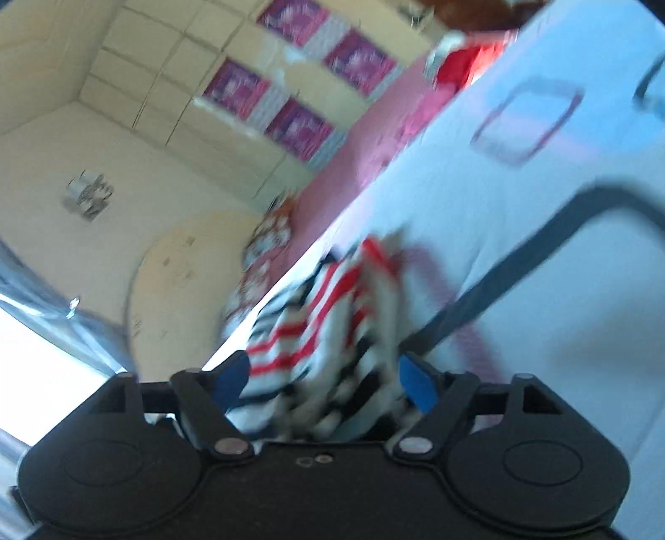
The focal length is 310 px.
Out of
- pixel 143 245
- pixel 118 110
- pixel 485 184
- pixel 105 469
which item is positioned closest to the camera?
pixel 105 469

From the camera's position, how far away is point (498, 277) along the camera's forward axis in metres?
0.20

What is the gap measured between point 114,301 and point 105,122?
1910 millimetres

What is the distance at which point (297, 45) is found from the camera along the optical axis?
191.6 cm

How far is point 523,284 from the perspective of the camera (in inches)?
7.02

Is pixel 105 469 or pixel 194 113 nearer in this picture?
pixel 105 469

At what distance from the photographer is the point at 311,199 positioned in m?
1.85

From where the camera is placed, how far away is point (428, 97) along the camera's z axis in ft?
3.50

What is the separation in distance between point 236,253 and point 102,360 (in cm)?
116.9

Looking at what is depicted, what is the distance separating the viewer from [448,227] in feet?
0.88

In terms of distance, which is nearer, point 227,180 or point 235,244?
point 235,244

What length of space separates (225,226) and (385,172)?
6.311 ft

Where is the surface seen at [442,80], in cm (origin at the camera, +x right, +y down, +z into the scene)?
(43.0, -75.2, 101.3)

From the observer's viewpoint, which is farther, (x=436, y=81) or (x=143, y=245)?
(x=143, y=245)

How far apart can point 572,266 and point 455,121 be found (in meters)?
0.27

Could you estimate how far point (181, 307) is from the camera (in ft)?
4.85

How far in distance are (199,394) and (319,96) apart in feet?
8.24

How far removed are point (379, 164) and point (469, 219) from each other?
0.98 m

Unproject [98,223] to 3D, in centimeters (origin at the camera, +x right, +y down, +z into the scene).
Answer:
(-139.5, -30.2, 147.4)

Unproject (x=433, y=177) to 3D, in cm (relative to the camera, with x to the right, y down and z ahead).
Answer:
(11.4, -10.6, 33.2)

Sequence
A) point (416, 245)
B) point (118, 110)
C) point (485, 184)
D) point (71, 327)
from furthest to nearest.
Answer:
point (118, 110)
point (71, 327)
point (416, 245)
point (485, 184)

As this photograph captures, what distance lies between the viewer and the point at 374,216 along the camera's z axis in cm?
40.0

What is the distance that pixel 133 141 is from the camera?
2148 mm
